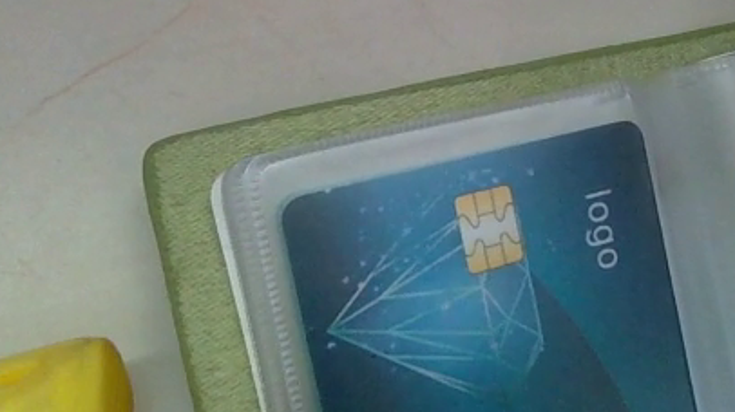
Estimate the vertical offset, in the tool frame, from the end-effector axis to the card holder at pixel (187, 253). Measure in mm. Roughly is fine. 14 up
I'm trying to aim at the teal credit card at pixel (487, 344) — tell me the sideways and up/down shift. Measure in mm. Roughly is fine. 1 to the right, 1 up
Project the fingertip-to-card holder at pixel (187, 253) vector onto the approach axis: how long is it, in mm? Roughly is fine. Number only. 7
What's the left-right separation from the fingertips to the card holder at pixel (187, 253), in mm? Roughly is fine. 39 to the left
